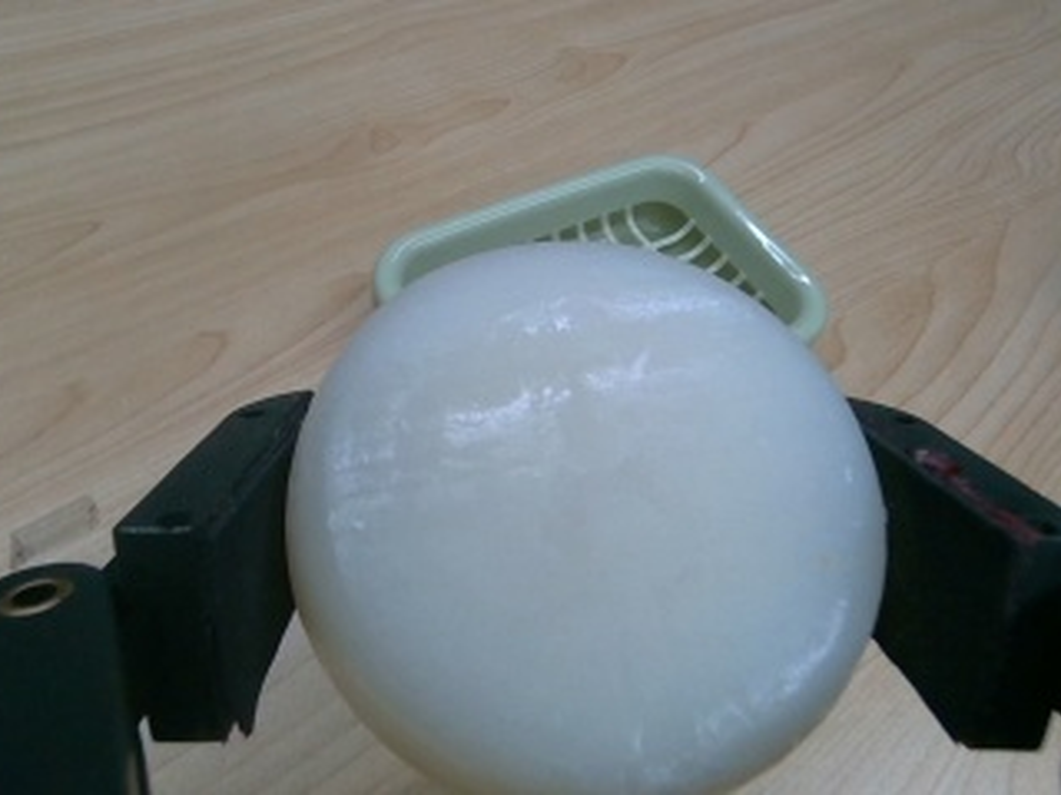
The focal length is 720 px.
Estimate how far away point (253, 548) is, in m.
0.075
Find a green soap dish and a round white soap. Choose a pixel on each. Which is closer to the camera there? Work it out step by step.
Green soap dish: at (651, 203), depth: about 24.2 cm
Round white soap: at (588, 511), depth: about 7.1 cm
Comparison: 7.1 < 24.2
Closer to the camera: round white soap
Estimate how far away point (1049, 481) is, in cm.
22.6
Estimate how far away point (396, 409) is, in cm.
7.6
